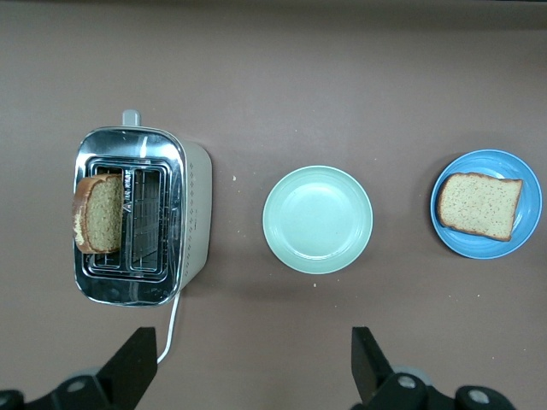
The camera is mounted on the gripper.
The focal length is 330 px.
- width of the mint-green plate located at 316,219: 200 mm.
- the toaster distance from lens: 500 mm.
- the blue plate located at 532,206 depth estimate: 592 mm.
